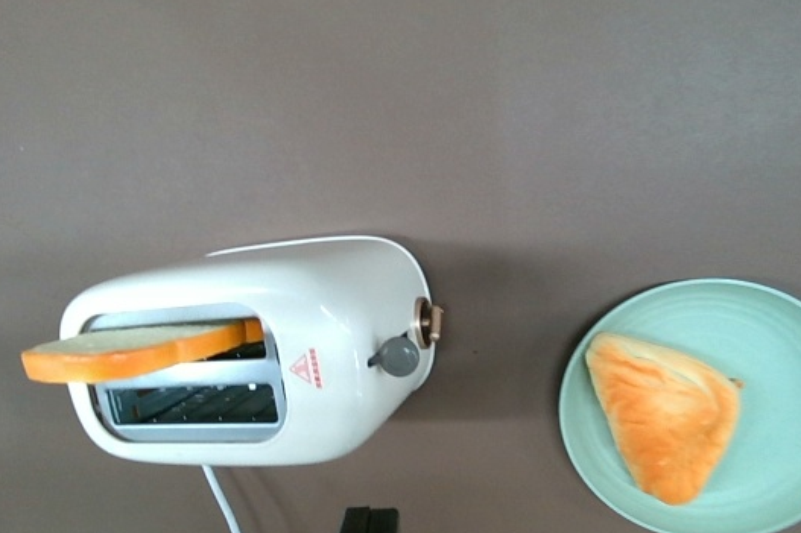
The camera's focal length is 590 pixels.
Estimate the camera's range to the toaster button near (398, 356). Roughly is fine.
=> That's 13 inches.
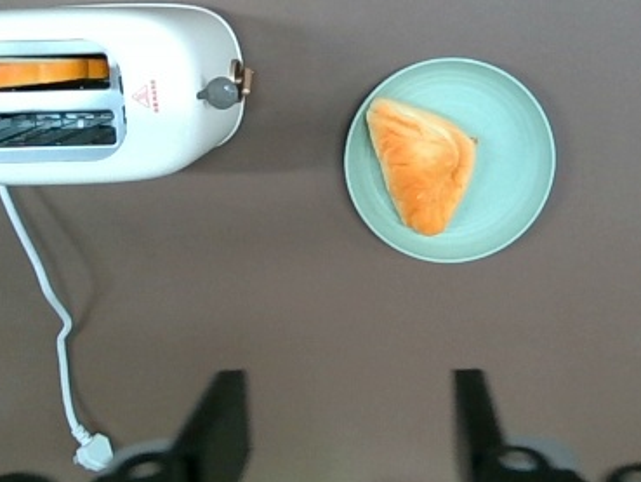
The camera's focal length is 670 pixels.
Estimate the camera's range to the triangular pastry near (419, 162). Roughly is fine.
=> That's 24 inches.
